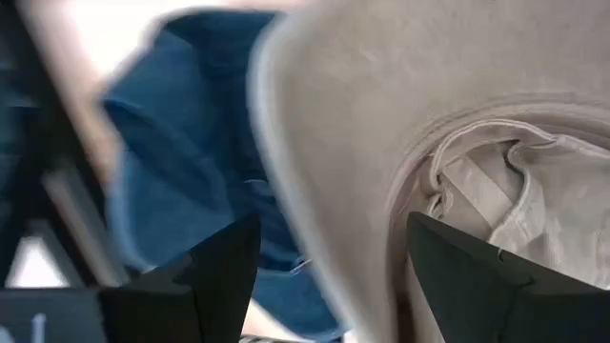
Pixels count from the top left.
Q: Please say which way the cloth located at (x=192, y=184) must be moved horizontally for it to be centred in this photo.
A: Right.
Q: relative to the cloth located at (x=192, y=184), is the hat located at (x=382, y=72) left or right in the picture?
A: Right.
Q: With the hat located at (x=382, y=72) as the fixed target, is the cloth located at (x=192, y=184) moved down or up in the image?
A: Up.
